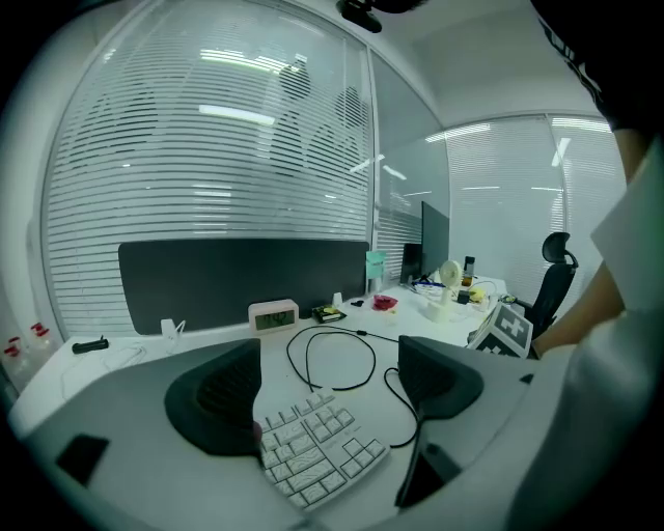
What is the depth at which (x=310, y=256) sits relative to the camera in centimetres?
50.5

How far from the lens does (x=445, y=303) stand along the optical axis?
0.485 metres

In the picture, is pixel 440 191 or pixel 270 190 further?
pixel 440 191

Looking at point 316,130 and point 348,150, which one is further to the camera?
point 348,150

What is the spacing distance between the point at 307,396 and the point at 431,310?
19.78 inches

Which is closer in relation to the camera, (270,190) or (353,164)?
(270,190)

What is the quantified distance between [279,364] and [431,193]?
4.765 feet

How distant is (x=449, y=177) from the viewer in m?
1.357

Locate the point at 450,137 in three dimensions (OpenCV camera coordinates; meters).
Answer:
(1.355, -1.435, 1.224)

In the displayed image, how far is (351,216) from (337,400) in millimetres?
624

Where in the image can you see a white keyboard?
(312,447)

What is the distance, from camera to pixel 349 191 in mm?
629

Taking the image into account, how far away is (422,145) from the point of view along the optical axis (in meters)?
0.962

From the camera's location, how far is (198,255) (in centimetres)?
32.0

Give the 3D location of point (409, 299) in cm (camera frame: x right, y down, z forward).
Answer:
(37.2, 16.8, 69.2)

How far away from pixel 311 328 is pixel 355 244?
351mm

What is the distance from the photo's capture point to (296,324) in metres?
0.447

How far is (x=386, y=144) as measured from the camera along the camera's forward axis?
71.7 centimetres
